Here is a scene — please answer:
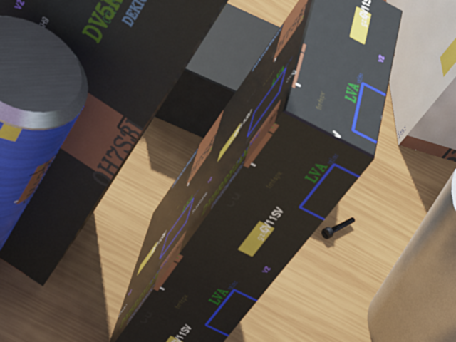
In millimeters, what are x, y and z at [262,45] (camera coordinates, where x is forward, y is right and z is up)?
(761, 18, 64)

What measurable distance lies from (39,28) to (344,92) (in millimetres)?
115

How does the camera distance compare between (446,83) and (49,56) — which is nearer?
(49,56)

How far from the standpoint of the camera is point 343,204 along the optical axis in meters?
0.772

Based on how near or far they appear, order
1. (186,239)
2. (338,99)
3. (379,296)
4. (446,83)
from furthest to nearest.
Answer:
(446,83)
(379,296)
(186,239)
(338,99)

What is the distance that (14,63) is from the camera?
0.538 m

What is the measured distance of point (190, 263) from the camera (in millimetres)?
595

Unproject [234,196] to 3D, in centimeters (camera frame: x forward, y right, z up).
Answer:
(56.4, 0.3, -1.0)

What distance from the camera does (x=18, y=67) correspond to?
53.8 cm

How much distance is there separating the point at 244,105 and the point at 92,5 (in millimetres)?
89

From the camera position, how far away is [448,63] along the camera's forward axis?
0.791 meters

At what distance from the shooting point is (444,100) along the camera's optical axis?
0.794 meters

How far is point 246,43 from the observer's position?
0.756 meters

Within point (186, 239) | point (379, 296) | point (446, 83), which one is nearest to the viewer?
point (186, 239)

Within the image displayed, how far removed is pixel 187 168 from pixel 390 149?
177 millimetres

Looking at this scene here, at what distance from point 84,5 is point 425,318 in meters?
0.234

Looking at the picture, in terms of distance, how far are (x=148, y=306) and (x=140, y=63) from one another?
0.370ft

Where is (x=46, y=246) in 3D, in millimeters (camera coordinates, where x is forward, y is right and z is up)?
(637, -77, -32)

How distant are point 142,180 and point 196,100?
0.165ft

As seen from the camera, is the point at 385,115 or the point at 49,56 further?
the point at 385,115

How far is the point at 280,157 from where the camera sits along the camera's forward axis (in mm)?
546

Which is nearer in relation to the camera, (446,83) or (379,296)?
(379,296)

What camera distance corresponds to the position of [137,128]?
0.578 metres
